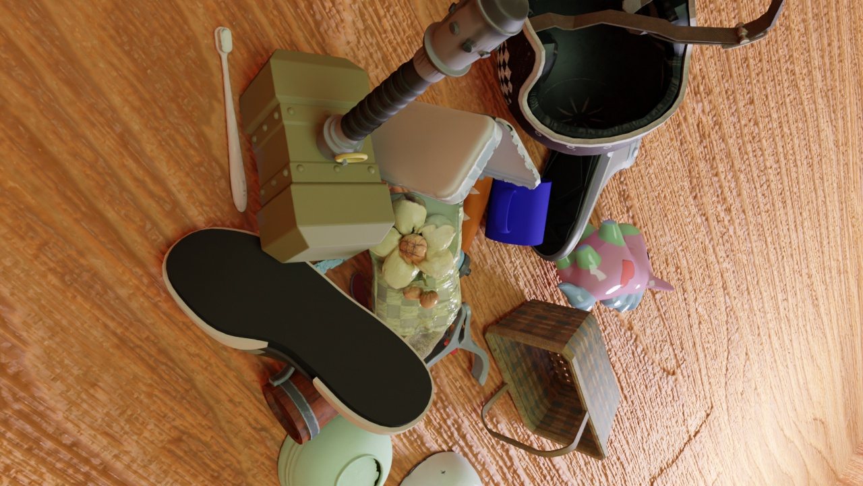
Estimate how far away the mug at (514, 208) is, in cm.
81.9
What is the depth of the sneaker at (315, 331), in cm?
63.5
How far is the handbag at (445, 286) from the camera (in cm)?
67.9
